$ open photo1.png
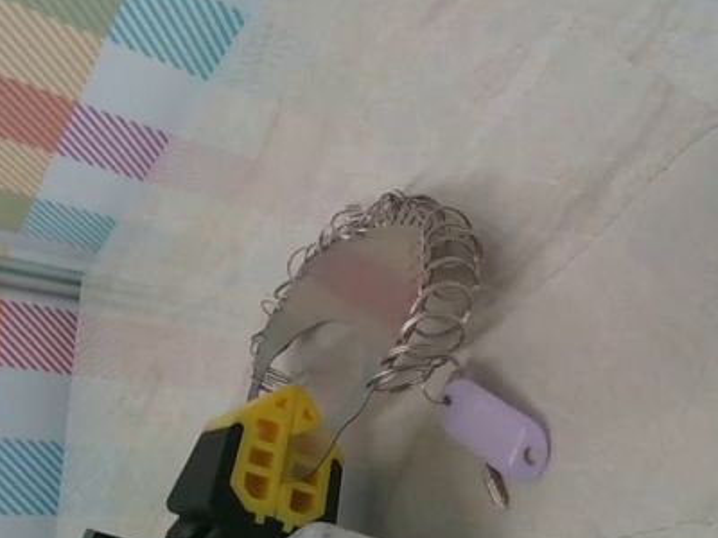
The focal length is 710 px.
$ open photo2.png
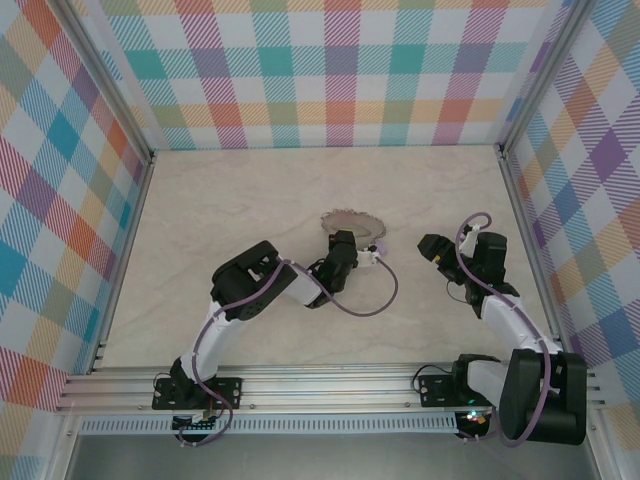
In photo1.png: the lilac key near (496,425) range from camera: 24.3 cm
